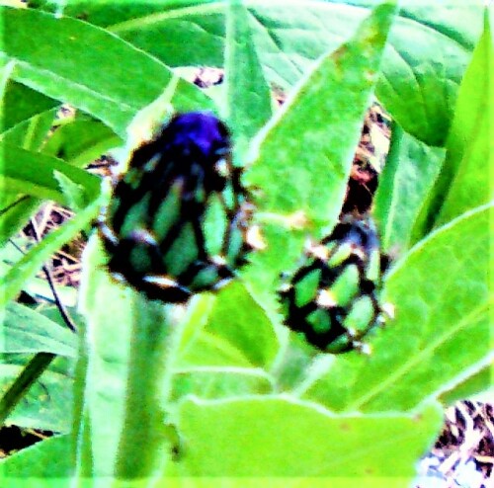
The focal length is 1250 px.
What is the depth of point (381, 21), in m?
0.15
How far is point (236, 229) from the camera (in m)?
0.12
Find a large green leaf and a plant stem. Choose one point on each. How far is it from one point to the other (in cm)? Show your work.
Large green leaf: pixel (299, 440), depth ≈ 13.1 cm
Plant stem: pixel (146, 396), depth ≈ 13.6 cm
Offset across the image ≈ 1.7 cm
Depth offset = 13.6 − 13.1 = 0.5 cm
Total distance = √(offset across the image² + depth offset²) = √(1.7² + 0.5²) = 1.8 cm
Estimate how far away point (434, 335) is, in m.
0.17
